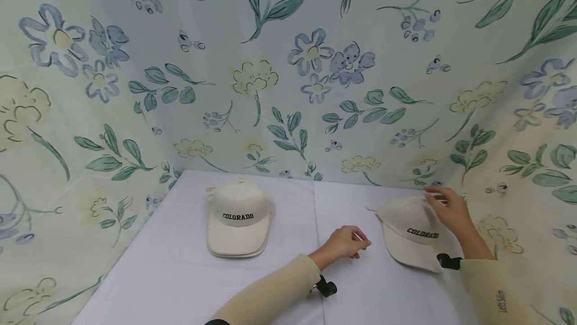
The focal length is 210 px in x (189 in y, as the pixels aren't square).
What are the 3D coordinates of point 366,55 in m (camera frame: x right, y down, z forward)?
(0.197, -0.283, 0.506)

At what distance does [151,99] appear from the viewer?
0.612 meters

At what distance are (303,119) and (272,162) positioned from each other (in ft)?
0.715

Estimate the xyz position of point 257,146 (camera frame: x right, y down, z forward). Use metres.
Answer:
(-0.092, -0.058, 0.717)

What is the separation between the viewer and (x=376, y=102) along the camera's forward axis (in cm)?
59.3

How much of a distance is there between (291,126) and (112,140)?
462 millimetres

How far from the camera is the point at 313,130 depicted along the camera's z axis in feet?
2.186

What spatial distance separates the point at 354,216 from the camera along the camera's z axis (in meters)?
0.703

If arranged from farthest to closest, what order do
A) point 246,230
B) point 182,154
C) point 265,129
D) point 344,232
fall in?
point 182,154 > point 265,129 > point 246,230 > point 344,232

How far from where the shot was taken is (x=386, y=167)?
0.753 m

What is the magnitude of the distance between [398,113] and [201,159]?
2.193ft

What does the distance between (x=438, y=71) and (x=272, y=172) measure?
58.6 cm

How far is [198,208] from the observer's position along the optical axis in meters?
0.676

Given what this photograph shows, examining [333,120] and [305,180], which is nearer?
[333,120]

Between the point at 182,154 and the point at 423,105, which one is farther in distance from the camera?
the point at 182,154

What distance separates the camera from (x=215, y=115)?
2.070 feet

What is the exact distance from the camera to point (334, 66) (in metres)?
0.528

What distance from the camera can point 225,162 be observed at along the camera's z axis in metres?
0.776

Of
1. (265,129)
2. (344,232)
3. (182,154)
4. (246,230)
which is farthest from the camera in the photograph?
(182,154)

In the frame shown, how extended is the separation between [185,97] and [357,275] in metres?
0.727

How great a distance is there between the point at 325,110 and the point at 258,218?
39.3 cm

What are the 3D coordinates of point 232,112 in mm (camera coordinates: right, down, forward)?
(-153, -163, 628)

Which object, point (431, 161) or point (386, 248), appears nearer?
point (386, 248)
